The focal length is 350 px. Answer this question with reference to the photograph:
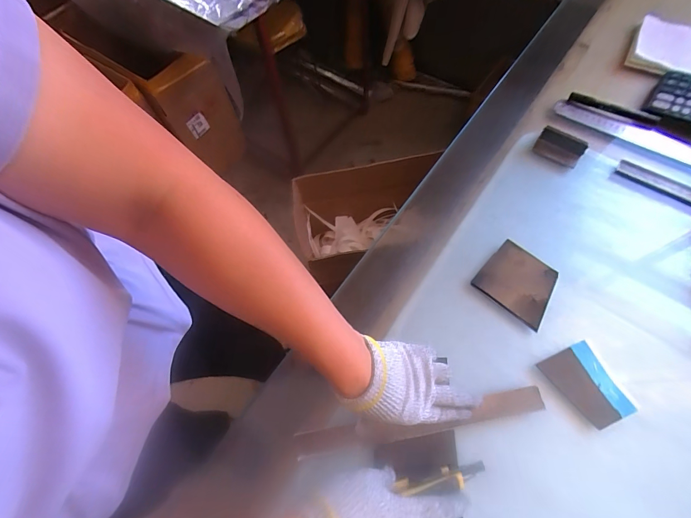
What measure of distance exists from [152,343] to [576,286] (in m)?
0.554

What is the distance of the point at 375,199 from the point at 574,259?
0.642 metres

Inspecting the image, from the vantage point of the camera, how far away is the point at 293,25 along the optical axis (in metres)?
1.347

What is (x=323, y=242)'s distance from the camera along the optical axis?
115.1 cm

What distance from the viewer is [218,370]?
2.166 ft

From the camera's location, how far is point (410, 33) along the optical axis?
1.645 metres

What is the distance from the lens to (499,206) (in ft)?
1.804

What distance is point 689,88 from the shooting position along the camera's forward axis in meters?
0.635

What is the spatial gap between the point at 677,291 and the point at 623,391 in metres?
0.178

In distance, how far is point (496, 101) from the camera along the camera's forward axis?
2.131 ft

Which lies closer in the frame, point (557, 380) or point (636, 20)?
point (557, 380)

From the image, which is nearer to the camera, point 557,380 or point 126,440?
point 126,440

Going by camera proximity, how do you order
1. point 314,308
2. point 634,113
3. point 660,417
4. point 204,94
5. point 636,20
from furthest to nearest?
point 204,94
point 636,20
point 634,113
point 660,417
point 314,308

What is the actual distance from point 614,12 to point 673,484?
95.2 cm

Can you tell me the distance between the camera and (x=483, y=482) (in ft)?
1.306

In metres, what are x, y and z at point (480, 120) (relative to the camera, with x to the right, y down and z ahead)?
(0.243, -0.250, 0.627)

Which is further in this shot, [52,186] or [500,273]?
[500,273]

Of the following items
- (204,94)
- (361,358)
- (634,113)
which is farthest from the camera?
(204,94)

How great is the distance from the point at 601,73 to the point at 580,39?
111 millimetres

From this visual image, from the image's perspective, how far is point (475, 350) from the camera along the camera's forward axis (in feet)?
1.523

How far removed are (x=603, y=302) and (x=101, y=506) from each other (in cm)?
64.0

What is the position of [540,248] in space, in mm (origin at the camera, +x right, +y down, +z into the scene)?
(290, -15, 516)

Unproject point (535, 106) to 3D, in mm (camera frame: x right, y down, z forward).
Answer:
(355, -285, 651)
